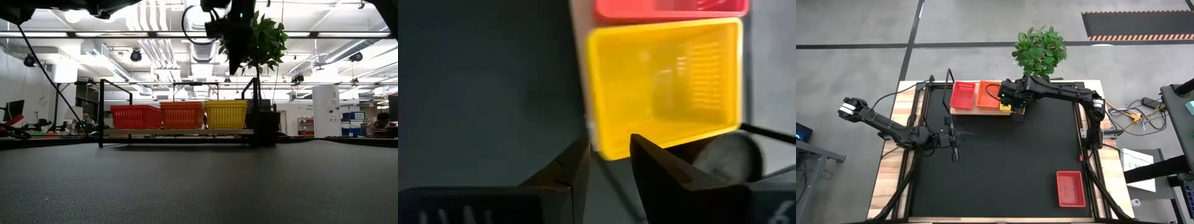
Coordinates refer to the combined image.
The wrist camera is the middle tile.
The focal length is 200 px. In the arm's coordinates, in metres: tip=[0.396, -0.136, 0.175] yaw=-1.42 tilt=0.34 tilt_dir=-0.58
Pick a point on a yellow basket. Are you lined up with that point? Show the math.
Yellow basket: pixel (665, 81)
Spot straight below the gripper: (573, 111)
Gap right in the image: about 0.138 m
Gap up in the image: about 0.044 m
Image right, in the arm's axes = (cos(yaw), sin(yaw)) = (cos(-1.42), sin(-1.42)) = (0.150, -0.989)
Image up, in the arm's axes = (-sin(yaw), cos(yaw)) = (0.989, 0.150)
Move = gap right * image right + gap up * image up = 0.138 * (0.150, -0.989) + 0.044 * (0.989, 0.150) = (0.064, -0.130) m
New position = tip + move = (0.396, -0.136) + (0.064, -0.130) = (0.460, -0.266) m
Distance to move = sqrt(0.064^2 + (-0.130)^2) = 0.145 m
Lined up (within 0.02 m)? 0.145 >= 0.02, so no
